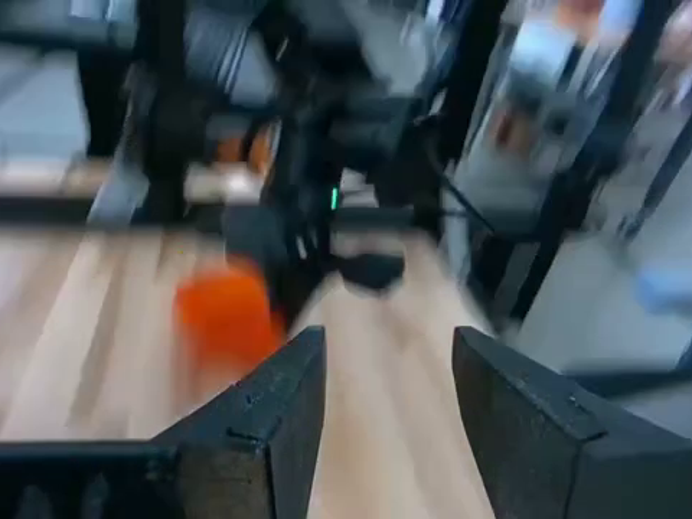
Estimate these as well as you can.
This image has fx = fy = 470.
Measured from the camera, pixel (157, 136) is 53 centimeters away.
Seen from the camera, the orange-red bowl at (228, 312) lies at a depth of 46 centimeters.
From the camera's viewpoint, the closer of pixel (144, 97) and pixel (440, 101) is pixel (144, 97).
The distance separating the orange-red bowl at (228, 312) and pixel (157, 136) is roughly 22 centimeters.
